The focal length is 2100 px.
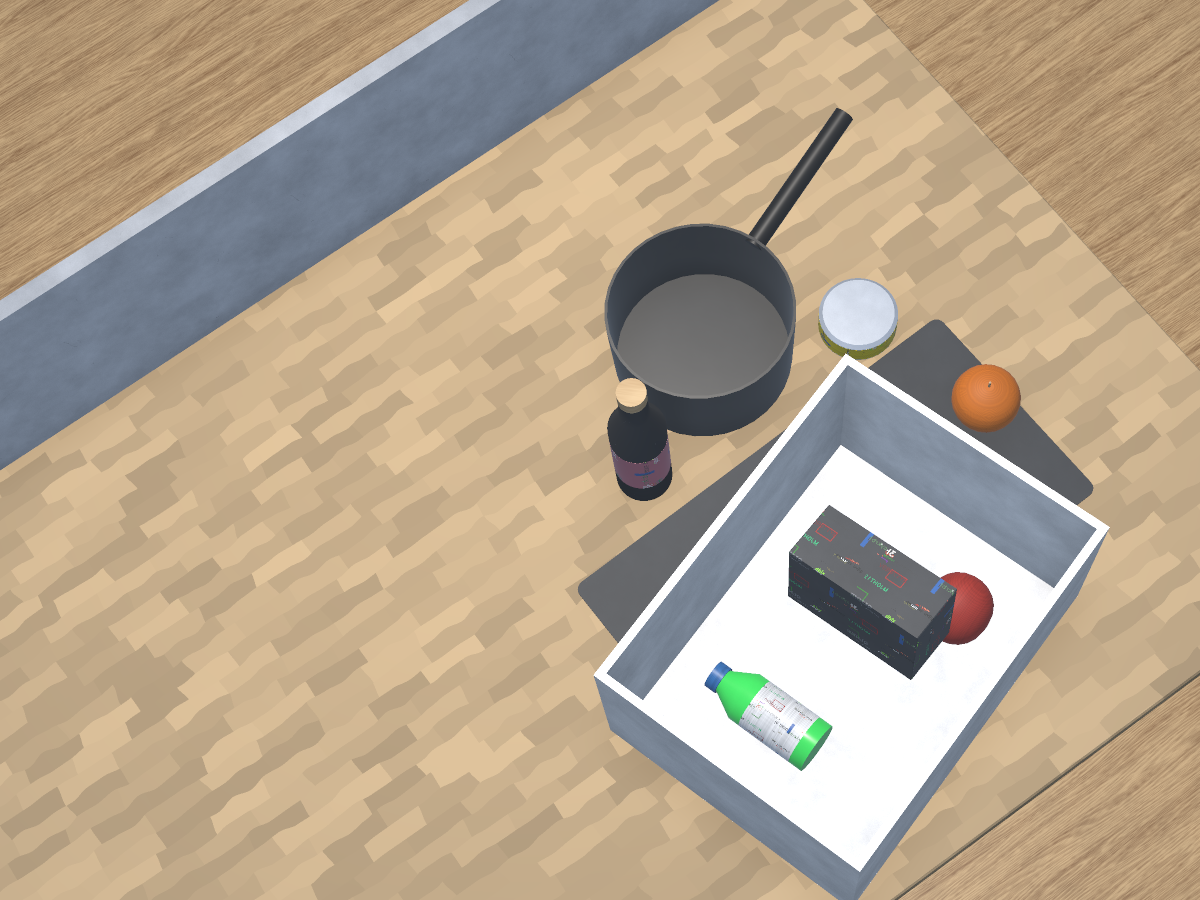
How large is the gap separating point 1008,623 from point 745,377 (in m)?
0.385

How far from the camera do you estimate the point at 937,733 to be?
2.115 m

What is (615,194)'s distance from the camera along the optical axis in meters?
2.365

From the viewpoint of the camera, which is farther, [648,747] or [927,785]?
[648,747]

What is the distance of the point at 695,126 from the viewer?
2388 millimetres

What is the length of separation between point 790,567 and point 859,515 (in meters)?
0.189

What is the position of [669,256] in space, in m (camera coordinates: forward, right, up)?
(2.266, 0.075, 0.209)

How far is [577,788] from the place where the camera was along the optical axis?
6.981 feet

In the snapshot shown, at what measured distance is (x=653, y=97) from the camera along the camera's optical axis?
2.406 m

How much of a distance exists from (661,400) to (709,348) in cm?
13.5

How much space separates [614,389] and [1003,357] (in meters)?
0.421

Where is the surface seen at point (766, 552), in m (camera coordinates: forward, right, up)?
(2.197, 0.174, -0.107)

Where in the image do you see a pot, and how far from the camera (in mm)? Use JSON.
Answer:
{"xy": [712, 312], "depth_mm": 2300}

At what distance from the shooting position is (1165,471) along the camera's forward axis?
220.0 cm

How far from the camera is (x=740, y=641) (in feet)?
7.102

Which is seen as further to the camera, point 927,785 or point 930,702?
point 930,702

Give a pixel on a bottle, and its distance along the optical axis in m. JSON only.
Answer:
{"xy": [639, 443], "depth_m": 2.090}

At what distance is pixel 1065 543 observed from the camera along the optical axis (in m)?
2.036
